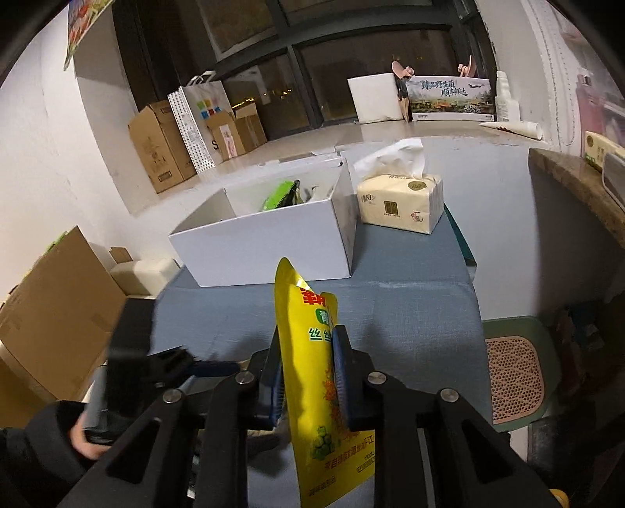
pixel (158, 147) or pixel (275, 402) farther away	pixel (158, 147)
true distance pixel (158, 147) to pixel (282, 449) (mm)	1078
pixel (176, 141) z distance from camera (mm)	776
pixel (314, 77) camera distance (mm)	779
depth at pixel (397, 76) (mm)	614
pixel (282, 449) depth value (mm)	174
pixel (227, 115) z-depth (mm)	750
